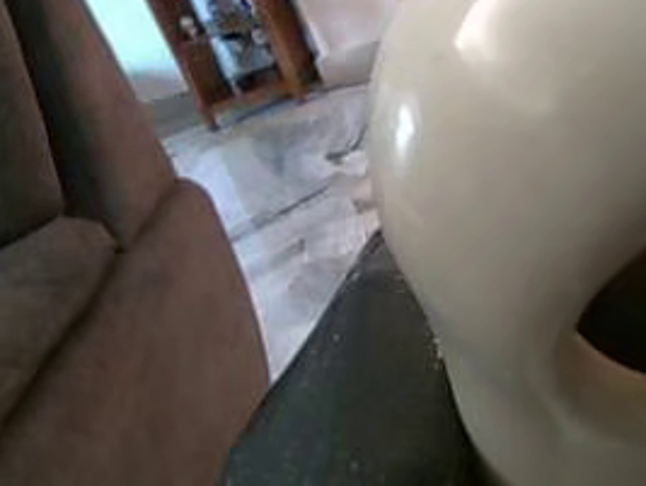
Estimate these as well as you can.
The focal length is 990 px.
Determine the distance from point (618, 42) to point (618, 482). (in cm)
Approximately 2.7 cm.
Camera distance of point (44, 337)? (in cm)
Close to 98.0 cm.
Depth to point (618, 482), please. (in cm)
Close to 5.9 cm.
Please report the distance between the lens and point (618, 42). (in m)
The depth is 0.051 m.
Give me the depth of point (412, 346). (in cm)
It's 6.7 cm away.
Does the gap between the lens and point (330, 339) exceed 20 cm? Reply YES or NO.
NO
